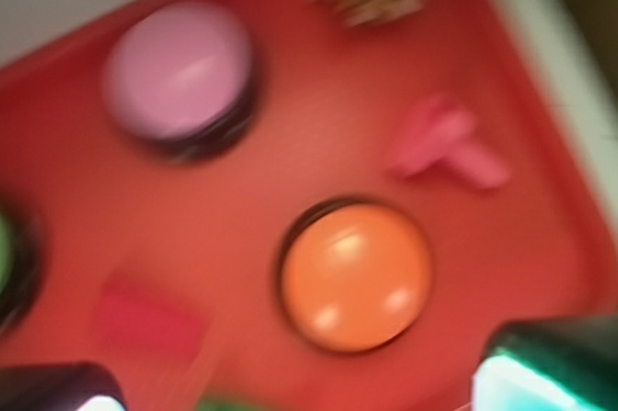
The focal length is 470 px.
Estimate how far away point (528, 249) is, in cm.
27.6
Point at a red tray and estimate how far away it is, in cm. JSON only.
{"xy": [525, 249], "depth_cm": 27.6}
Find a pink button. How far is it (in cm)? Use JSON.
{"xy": [180, 68], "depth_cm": 25.5}
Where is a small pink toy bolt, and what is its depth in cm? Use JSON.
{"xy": [437, 134], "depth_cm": 24.8}
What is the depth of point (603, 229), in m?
0.263
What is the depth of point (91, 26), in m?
0.281
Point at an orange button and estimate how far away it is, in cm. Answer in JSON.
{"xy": [355, 270], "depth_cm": 24.0}
